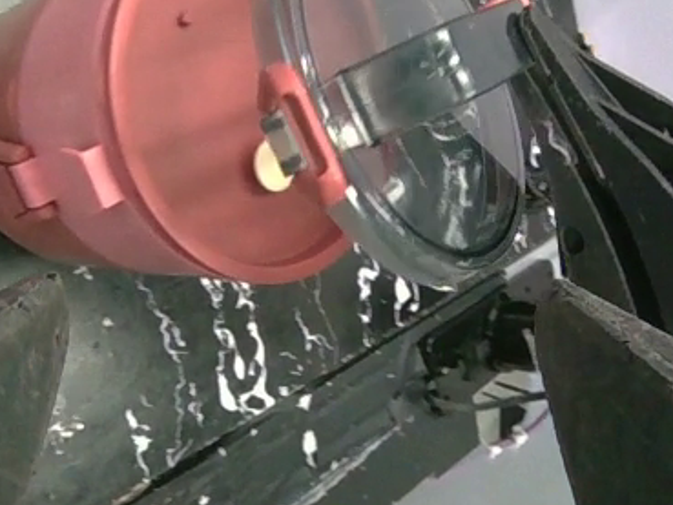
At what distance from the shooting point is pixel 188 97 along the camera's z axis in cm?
28.4

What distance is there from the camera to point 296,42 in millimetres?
222

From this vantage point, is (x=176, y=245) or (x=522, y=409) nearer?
(x=176, y=245)

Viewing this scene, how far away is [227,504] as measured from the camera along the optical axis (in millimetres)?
508

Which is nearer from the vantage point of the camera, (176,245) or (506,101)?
(176,245)

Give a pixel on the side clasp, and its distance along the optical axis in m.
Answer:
(53, 177), 0.291 m

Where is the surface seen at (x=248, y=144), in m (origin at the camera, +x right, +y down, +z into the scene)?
(-0.034, -0.042, 0.305)

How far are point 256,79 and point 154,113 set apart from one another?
0.167 feet

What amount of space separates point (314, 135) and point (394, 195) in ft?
0.159

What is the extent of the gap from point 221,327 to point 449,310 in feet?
0.772

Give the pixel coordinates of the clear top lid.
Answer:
(400,86)

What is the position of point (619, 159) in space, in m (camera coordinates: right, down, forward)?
(0.093, -0.031, 0.261)

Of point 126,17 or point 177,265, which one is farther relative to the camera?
point 177,265

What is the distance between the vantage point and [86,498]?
434 millimetres

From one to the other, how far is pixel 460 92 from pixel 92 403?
0.969 feet

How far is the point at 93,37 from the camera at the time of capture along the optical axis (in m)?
0.258

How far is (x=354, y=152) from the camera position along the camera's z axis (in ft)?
0.776

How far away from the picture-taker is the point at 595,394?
4.69 inches

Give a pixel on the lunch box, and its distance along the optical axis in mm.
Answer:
(99, 132), 259 mm

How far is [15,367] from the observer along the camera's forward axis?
0.124 meters
